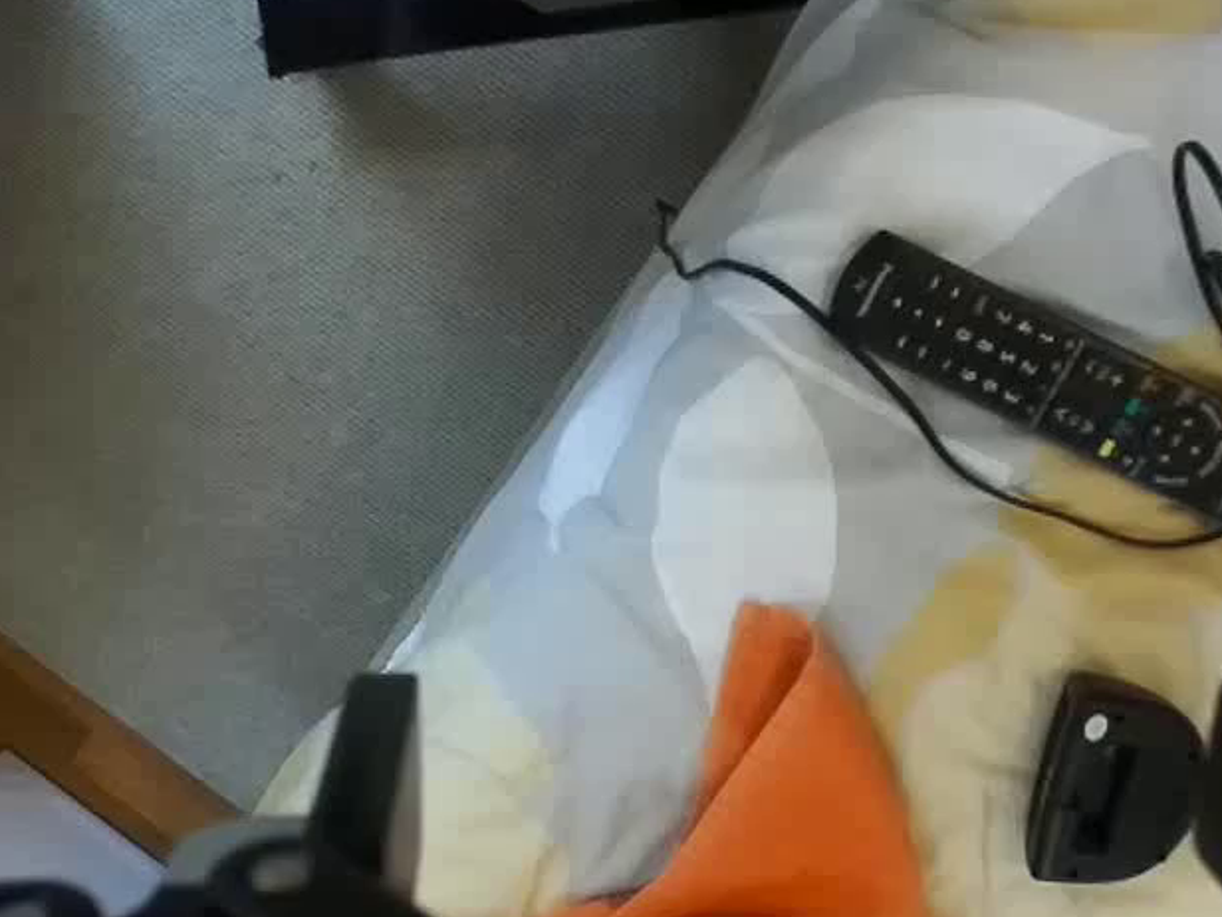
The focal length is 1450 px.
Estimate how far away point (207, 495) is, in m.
1.472
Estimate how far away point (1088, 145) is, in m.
0.614
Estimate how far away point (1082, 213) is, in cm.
62.3
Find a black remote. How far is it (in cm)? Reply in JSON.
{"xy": [975, 338], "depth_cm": 63.6}
